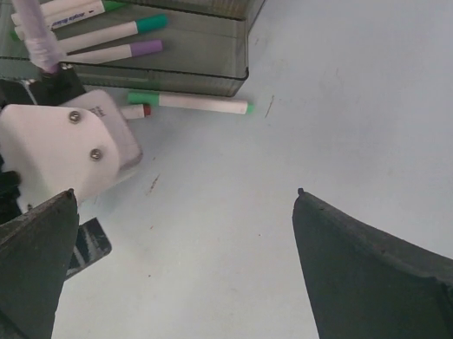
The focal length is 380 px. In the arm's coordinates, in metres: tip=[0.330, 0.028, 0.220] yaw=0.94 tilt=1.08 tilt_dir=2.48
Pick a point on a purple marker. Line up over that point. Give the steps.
Purple marker: at (141, 48)
Where the gripper would land: (170, 213)
Offset right in the image ≈ -0.031 m
Offset up in the image ≈ 0.157 m
Image right, in the arm's axes = (cos(yaw), sin(yaw)) = (cos(0.94), sin(0.94)) = (0.590, 0.808)
Image up, in the arm's axes = (-sin(yaw), cos(yaw)) = (-0.808, 0.590)
Move = offset right × image right + offset up × image up = -0.031 × (0.590, 0.808) + 0.157 × (-0.808, 0.590) = (-0.145, 0.068) m
Target = tip + move = (0.330, 0.028) + (-0.145, 0.068) = (0.185, 0.096) m
Distance to move = √((-0.145)² + 0.068²) = 0.160 m
Lined up before the move (within 0.02 m)? 0.160 ≥ 0.02, so no
